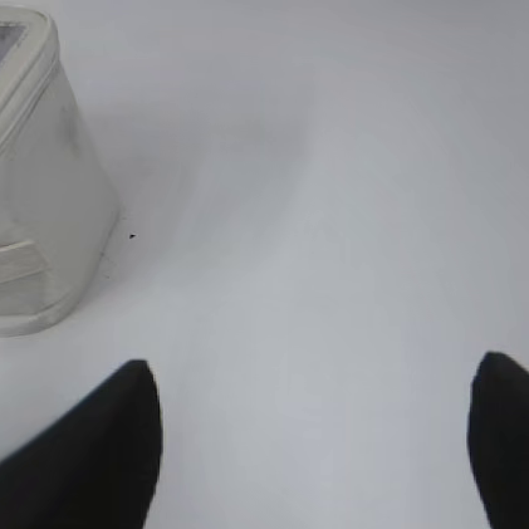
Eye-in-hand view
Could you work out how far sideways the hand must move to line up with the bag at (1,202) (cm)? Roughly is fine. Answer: 16 cm left.
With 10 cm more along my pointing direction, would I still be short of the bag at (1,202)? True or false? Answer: True.
